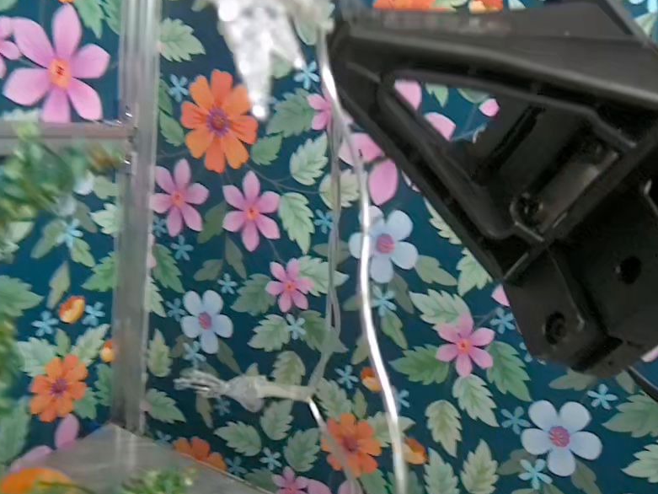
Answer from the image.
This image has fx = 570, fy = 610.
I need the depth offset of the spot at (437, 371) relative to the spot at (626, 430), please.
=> around 9.8 centimetres
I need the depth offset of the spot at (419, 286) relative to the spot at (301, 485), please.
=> around -13.0 centimetres
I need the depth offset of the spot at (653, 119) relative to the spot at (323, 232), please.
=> around -59.3 centimetres
